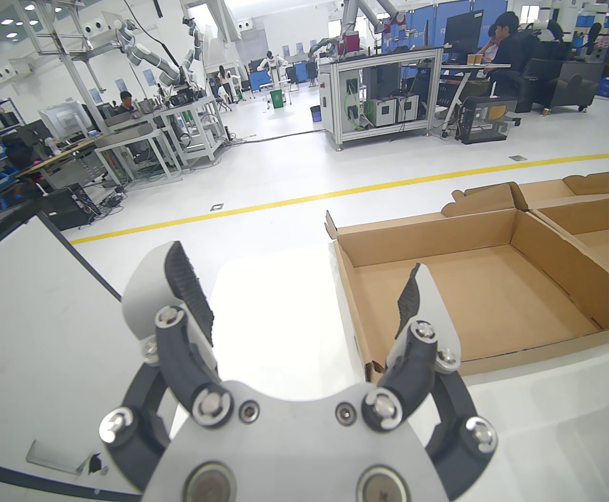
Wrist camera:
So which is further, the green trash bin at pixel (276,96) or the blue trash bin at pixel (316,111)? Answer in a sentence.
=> For the green trash bin at pixel (276,96) versus the blue trash bin at pixel (316,111), the deeper object is the green trash bin.
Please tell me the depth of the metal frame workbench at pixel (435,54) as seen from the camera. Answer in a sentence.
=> In this image, the depth of the metal frame workbench at pixel (435,54) is roughly 2338 millimetres.
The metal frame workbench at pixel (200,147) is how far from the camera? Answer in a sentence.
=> The depth of the metal frame workbench at pixel (200,147) is 3518 millimetres.
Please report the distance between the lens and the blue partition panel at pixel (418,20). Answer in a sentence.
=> Measured from the camera, the blue partition panel at pixel (418,20) is 2484 millimetres away.
